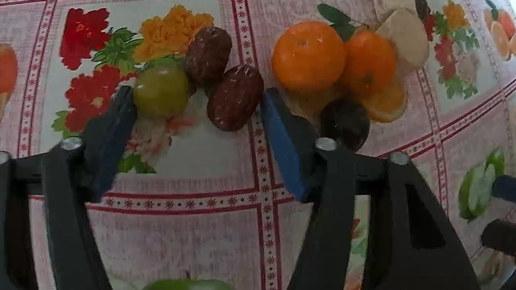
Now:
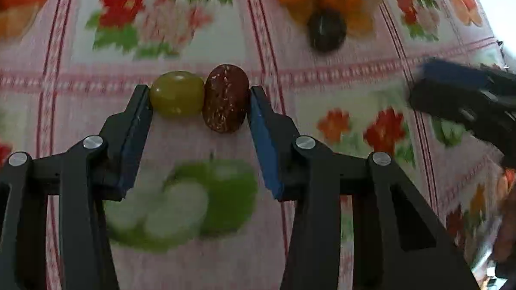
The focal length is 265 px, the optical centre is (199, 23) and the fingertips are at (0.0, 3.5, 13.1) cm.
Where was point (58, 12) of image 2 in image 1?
[24, 106]
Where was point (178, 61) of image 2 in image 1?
[151, 178]
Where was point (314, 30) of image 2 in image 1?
[329, 126]
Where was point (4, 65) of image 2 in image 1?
out of view
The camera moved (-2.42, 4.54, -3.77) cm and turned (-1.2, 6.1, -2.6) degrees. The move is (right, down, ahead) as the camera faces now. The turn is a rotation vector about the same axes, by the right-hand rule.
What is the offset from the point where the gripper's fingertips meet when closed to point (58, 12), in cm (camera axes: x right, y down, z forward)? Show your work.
Same point in image 1: (24, 106)
Lens distortion: too large to triangulate
Depth ~ 14.5 cm
Right of the camera ~ -8.6 cm
Down from the camera ~ -0.7 cm
Offset = (right, down, depth) - fingertips = (-8.6, -0.7, 14.5) - (0.0, 3.5, 13.1) = (-8.6, -4.2, 1.4) cm
Between the fingers? no
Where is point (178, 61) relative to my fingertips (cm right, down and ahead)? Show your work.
Same point in image 1: (151, 178)
Lens distortion: too large to triangulate
Depth ~ 14.0 cm
Right of the camera = (x - centre x) * depth / focal length = (178 - 199) * 14.0 / 265 = -1.1 cm
Down from the camera = (y - centre y) * depth / focal length = (61 - 23) * 14.0 / 265 = 2.0 cm
Offset = (right, down, depth) - fingertips = (-1.1, 2.0, 14.0) - (0.0, 3.5, 13.1) = (-1.1, -1.5, 0.9) cm
Between the fingers? maybe
